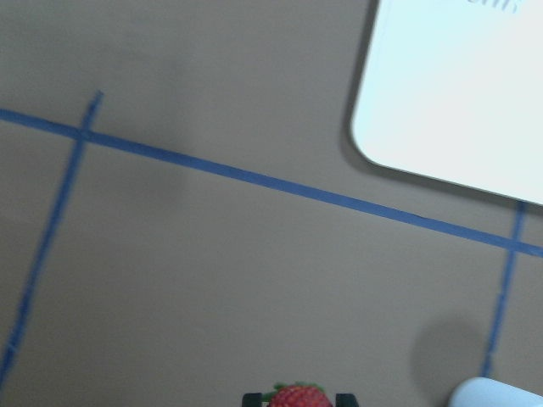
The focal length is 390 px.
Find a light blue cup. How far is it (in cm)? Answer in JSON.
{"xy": [479, 392], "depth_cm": 33.2}
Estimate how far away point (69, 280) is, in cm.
32.0
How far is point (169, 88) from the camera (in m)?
0.34
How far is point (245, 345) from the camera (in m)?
0.33
